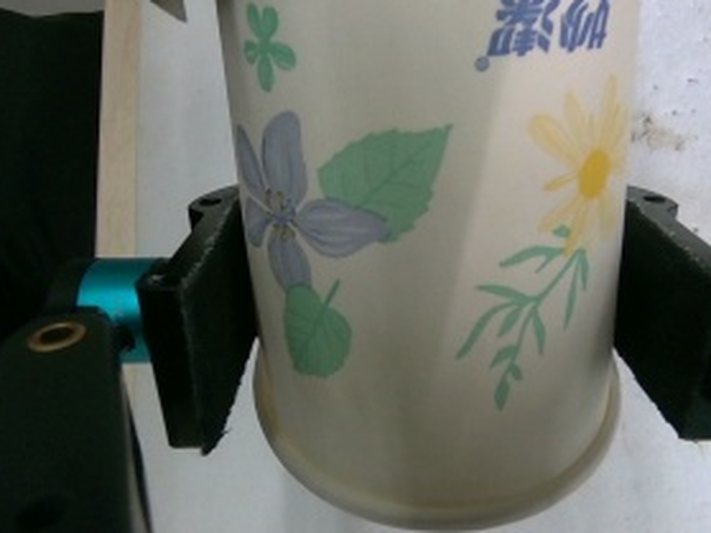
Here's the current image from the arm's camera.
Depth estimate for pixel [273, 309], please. Around 0.087 m.
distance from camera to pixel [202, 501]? Around 0.155 m.
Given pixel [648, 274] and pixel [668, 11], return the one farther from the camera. Pixel [668, 11].
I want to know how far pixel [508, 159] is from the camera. Around 0.068 m.
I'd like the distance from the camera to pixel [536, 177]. Around 0.070 m.
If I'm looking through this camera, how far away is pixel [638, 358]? Around 0.093 m.
